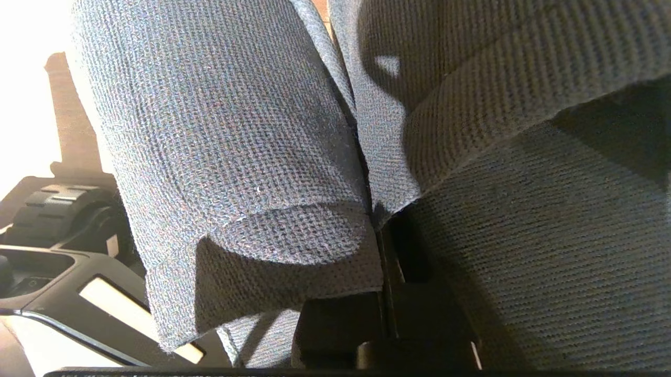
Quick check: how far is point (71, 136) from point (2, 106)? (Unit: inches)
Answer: 3.4 inches
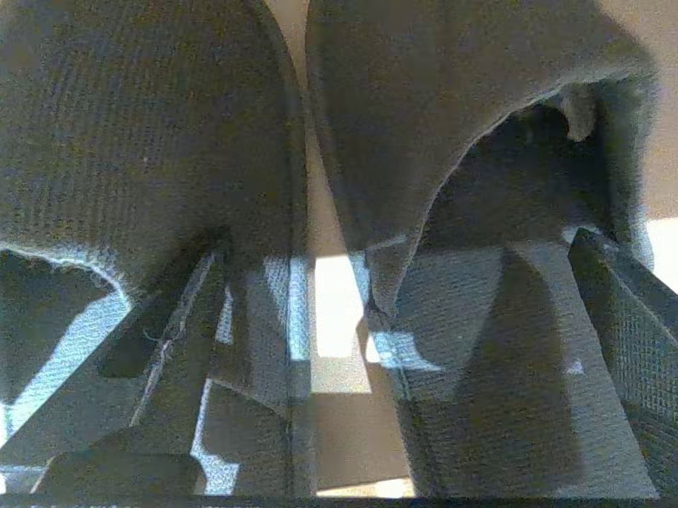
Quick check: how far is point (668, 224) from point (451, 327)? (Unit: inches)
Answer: 3.8 inches
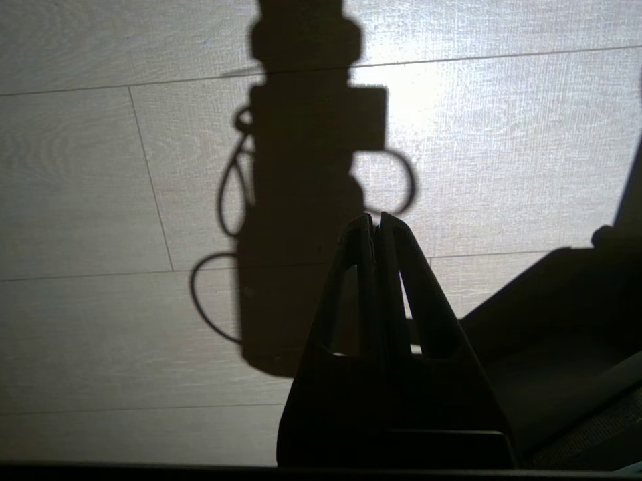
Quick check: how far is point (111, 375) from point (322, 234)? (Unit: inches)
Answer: 13.4 inches
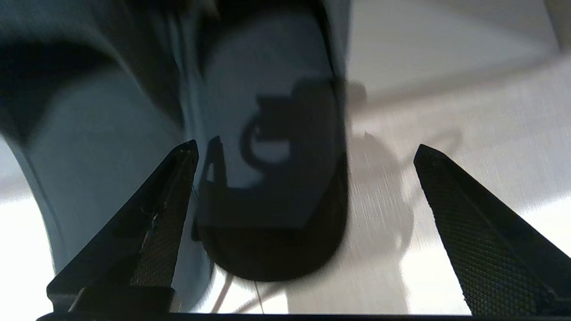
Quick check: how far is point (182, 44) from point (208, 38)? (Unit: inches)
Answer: 0.6 inches
